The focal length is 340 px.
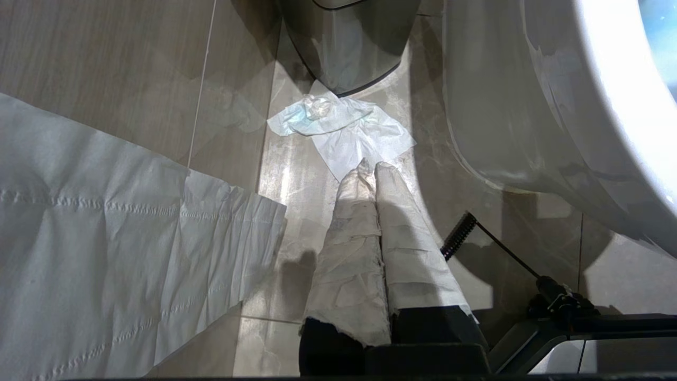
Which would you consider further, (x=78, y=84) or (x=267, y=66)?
(x=267, y=66)

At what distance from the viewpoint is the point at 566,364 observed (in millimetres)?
382

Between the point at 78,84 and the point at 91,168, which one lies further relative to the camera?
the point at 78,84

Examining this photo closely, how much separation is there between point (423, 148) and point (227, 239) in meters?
0.496

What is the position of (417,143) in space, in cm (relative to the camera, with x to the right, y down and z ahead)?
(15.4, -10.1, 66.7)

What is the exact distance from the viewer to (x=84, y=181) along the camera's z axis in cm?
11.5

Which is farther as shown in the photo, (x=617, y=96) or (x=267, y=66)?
(x=267, y=66)

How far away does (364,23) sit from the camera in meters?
0.446

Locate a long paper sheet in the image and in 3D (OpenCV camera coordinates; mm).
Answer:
(106, 238), at (-87, 16, 127)

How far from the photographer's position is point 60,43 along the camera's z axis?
219 millimetres

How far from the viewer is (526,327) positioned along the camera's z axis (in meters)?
0.437

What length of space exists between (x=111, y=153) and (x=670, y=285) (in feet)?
3.011

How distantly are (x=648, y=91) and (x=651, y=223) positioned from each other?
8.8cm

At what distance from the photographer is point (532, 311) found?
22.50 inches

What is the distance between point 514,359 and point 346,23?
1.540 feet

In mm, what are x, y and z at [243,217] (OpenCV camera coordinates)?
(-79, 18, 288)

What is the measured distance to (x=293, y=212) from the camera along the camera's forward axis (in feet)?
2.130

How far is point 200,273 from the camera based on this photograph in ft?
0.720
